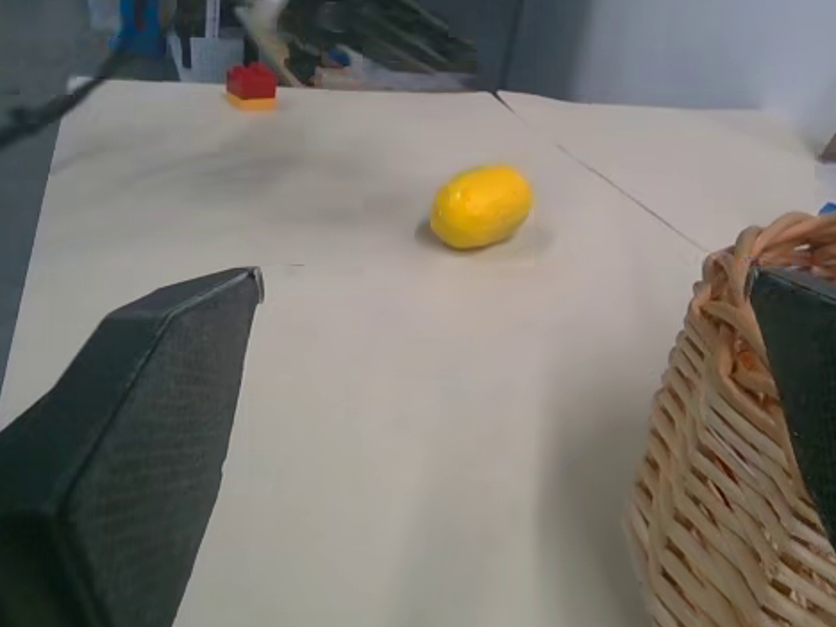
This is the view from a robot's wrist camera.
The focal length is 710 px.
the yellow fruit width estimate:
0.043 m
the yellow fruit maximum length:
0.061 m
